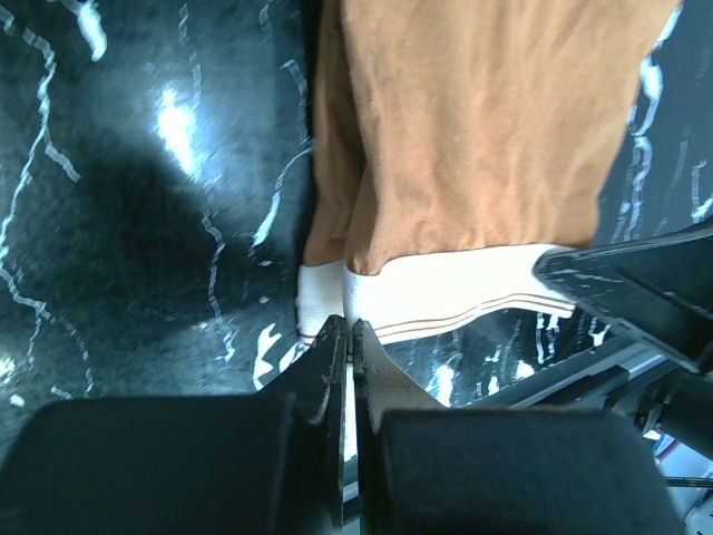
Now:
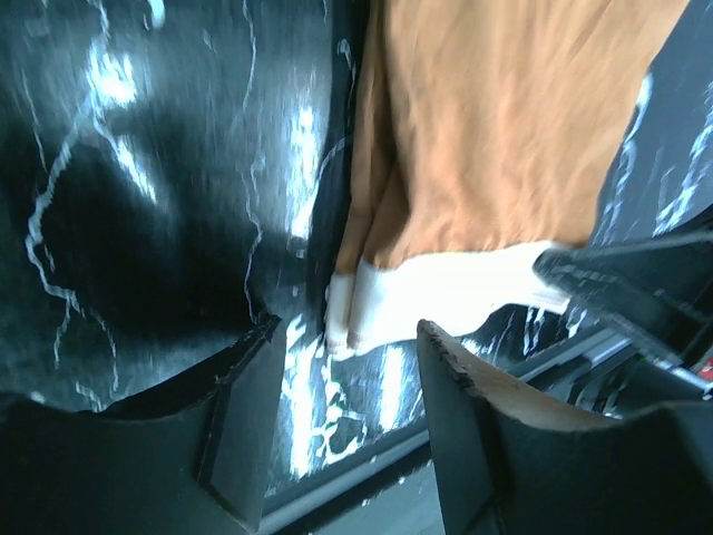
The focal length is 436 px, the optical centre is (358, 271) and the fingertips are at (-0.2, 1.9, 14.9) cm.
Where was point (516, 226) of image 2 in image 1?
[502, 225]
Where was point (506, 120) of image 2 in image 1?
[482, 114]
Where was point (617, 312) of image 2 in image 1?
[623, 316]
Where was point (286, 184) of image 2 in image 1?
[243, 196]
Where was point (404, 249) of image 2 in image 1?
[381, 251]
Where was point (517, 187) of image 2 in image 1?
[500, 183]
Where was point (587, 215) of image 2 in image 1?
[587, 214]
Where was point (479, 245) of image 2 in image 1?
[455, 243]
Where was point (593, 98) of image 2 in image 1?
[585, 91]
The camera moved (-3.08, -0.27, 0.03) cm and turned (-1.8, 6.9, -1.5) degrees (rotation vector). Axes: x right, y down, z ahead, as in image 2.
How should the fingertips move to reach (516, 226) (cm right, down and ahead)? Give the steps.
In image 1: (502, 225)
Lens distortion: small
Corrected for the turn = (502, 225) rotated by (1.8, -6.9, 1.5) degrees = (447, 216)
Parallax in x = 447 - 516 = -69 px
Pixels from centre = 447 - 358 = 89 px
Depth = (focal length × move right - pixels from centre × move ahead) / parallax = (436 × (-3.08) - 89 × 0.03) / (-69) = (-1342.88 - 2.67) / (-69) = -1345.55 / (-69) = 19.5 cm
Right of the camera = (x - centre x) × depth / focal length = (516 - 358) × 19.5 / 436 = 7.1 cm
Down from the camera = (y - centre y) × depth / focal length = (226 - 271) × 19.5 / 436 = -2.0 cm
From the fingertips = (right, down, depth) - fingertips = (7.1, -2.0, 19.5) - (-0.2, 1.9, 14.9) = (7.3, -3.9, 4.6) cm
Between the fingers? no
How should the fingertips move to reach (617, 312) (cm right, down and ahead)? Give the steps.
In image 1: (623, 316)
Lens distortion: small
Corrected for the turn = (623, 316) rotated by (1.8, -6.9, 1.5) degrees = (554, 306)
Parallax in x = 554 - 617 = -63 px
Pixels from centre = 554 - 358 = 196 px
Depth = (focal length × move right - pixels from centre × move ahead) / parallax = (436 × (-3.08) - 196 × 0.03) / (-63) = (-1342.88 - 5.88) / (-63) = -1348.76 / (-63) = 21.4 cm
Right of the camera ≈ 12.9 cm
Down from the camera ≈ 2.0 cm
From the fingertips = (right, down, depth) - fingertips = (12.9, 2.0, 21.4) - (-0.2, 1.9, 14.9) = (13.1, 0.1, 6.5) cm
Between the fingers? no
